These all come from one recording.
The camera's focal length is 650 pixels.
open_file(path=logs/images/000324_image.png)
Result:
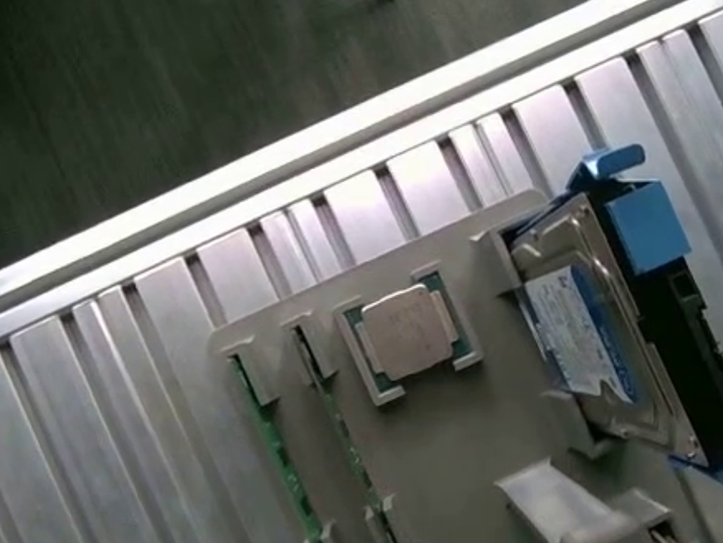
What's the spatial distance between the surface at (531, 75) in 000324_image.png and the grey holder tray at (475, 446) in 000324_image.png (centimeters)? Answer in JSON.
{"result_cm": 21.5}
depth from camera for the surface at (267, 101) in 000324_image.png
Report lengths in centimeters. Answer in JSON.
{"result_cm": 126.8}
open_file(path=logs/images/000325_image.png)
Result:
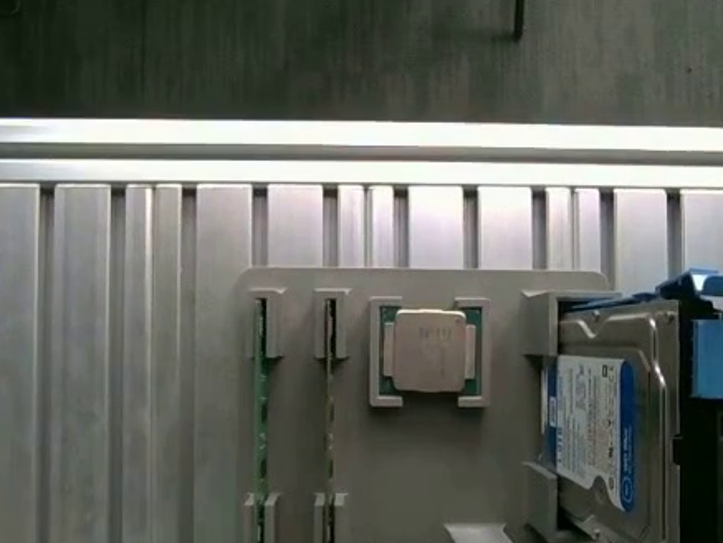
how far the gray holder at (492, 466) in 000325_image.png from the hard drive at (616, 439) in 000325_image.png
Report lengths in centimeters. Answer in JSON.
{"result_cm": 11.0}
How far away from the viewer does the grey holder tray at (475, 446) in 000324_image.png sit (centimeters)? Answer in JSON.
{"result_cm": 35.4}
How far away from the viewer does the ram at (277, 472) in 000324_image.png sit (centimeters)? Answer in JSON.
{"result_cm": 35.8}
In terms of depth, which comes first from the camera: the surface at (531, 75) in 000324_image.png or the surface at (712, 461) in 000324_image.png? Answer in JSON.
{"result": "surface at (712, 461) in 000324_image.png"}
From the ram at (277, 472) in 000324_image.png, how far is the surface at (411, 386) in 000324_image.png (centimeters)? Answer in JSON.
{"result_cm": 8.9}
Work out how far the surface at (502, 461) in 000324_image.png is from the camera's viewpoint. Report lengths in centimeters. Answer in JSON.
{"result_cm": 35.3}
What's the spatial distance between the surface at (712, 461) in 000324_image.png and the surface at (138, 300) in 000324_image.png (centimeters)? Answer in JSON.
{"result_cm": 30.2}
